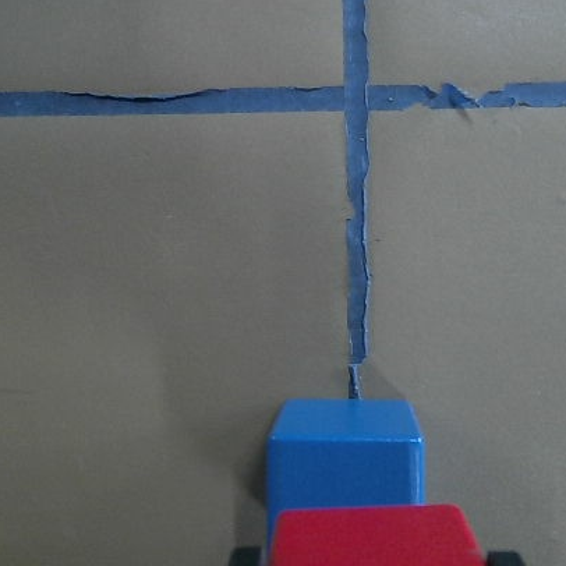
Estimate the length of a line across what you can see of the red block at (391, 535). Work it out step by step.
Real span: about 4.9 cm
Opposite edges: (275, 535), (474, 535)
Span in the image = 474 - 275 = 199 px
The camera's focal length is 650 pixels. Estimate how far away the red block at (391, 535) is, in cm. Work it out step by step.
Depth = focal length * real span / span in the image = 650 * 4.9 / 199 = 16.0 cm
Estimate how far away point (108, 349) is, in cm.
25.7
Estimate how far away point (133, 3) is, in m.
0.258
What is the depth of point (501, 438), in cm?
25.5
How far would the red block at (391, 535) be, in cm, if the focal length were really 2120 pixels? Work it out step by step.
Depth = focal length * real span / span in the image = 2120 * 4.9 / 199 = 52.2 cm
